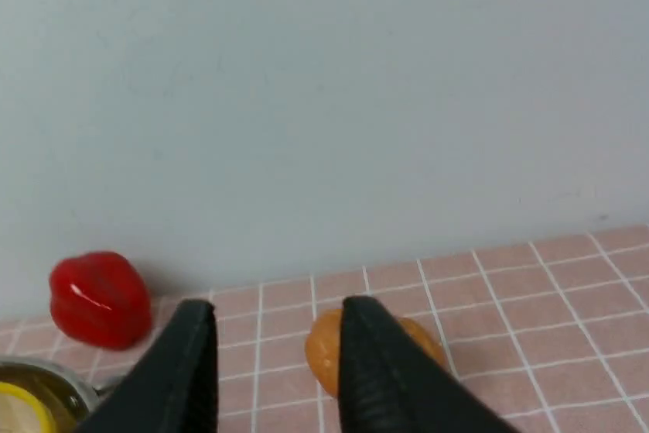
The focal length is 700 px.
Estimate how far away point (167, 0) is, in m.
0.502
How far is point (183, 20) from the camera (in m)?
0.509
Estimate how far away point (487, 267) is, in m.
0.538
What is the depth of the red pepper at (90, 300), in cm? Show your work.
True size: about 7.9 cm
Edge pixels: (51, 303), (149, 298)
Apparent size = sqrt((149 - 51)^2 + (303 - 298)^2) = 98 px
Depth = focal length * true size / apparent size = 700 * 7.9 / 98 = 56.4 cm
